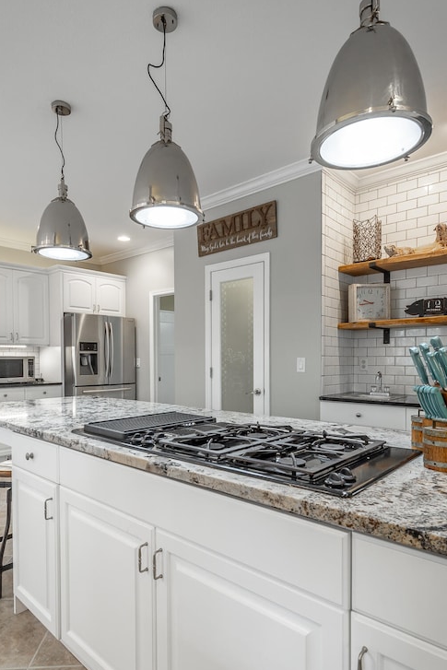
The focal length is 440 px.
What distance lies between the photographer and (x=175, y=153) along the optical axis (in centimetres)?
192

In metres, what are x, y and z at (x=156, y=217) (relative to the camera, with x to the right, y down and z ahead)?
(-0.32, -0.55, 2.12)

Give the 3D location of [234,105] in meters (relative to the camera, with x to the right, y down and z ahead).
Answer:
(0.07, -1.41, 2.81)

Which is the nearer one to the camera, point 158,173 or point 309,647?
point 309,647

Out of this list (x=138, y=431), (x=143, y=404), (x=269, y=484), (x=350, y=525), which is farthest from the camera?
(x=143, y=404)

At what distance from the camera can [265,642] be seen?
986mm

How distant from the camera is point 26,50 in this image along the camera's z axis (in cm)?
228

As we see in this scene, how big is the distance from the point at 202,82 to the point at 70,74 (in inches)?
28.3

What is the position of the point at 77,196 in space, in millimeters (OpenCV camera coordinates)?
(-1399, -1316, 4279)

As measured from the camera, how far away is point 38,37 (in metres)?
2.19

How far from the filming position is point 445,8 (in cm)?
208

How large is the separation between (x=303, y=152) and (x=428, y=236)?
1.18 m

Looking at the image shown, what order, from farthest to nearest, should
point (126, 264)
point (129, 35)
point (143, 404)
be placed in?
point (126, 264) → point (143, 404) → point (129, 35)

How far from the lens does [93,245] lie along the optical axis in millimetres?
5972

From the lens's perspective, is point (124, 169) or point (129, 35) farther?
point (124, 169)

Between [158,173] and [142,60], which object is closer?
[158,173]

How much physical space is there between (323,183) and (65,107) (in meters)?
1.92

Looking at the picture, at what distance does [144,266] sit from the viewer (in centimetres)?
595

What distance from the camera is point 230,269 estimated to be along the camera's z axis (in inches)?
161

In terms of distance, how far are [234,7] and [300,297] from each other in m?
2.01

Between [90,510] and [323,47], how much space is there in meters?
2.40

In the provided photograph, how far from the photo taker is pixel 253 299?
12.8ft

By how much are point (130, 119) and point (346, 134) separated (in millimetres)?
1966
